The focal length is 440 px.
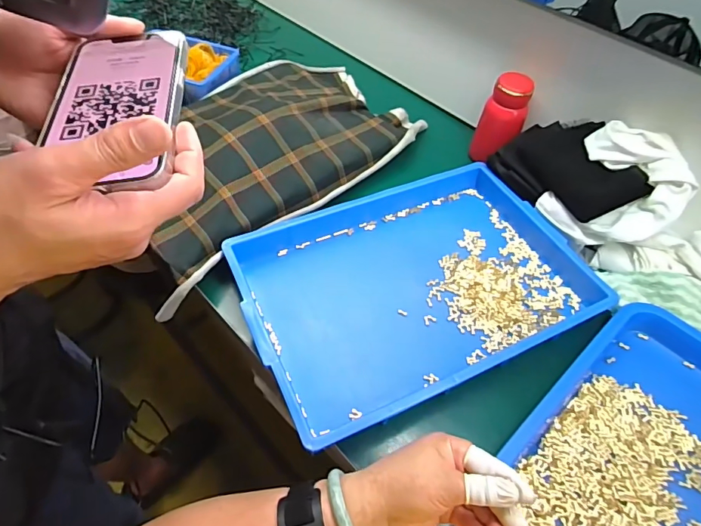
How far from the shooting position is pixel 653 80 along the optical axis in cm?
59.8

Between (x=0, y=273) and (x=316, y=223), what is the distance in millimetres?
466

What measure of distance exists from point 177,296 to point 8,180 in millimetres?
378

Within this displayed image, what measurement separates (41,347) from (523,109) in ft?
2.352

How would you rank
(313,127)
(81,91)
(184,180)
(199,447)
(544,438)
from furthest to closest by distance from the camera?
(199,447)
(313,127)
(544,438)
(81,91)
(184,180)

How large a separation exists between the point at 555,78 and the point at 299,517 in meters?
0.763

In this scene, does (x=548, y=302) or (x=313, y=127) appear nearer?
(x=548, y=302)

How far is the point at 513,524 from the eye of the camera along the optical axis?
317 mm

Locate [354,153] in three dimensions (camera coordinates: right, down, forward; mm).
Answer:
(7, -172, 696)

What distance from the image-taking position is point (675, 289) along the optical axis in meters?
0.566

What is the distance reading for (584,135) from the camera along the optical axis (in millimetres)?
625

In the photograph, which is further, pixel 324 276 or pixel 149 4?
pixel 149 4

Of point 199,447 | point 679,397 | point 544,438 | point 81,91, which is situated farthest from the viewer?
point 199,447

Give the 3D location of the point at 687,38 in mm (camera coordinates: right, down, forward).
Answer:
(670, -446, 879)

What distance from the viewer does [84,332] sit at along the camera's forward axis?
1.472 m

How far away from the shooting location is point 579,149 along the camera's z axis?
0.624 meters

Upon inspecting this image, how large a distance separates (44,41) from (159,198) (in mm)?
181

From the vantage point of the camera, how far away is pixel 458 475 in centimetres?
33.0

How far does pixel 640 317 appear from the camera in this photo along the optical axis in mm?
563

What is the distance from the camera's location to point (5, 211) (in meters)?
0.189

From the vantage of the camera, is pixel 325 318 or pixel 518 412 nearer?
pixel 518 412

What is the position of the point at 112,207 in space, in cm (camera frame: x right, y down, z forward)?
(-11.5, -2.7, 21.3)

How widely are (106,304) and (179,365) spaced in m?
0.367
